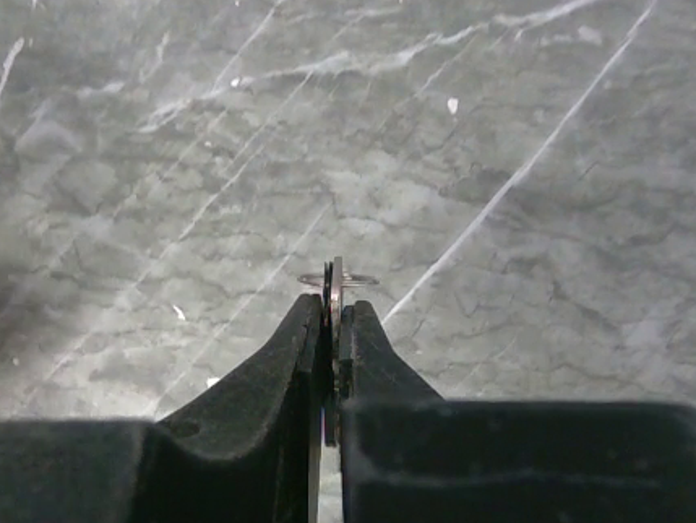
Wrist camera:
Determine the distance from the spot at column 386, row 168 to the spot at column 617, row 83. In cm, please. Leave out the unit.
8.6
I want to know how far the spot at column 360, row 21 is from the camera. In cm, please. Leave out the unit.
22.6
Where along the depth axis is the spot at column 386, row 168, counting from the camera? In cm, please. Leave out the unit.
22.5
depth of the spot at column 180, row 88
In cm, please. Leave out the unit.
23.2
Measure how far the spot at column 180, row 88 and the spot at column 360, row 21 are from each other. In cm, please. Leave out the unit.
7.0
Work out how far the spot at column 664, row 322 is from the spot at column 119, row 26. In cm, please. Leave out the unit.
22.2
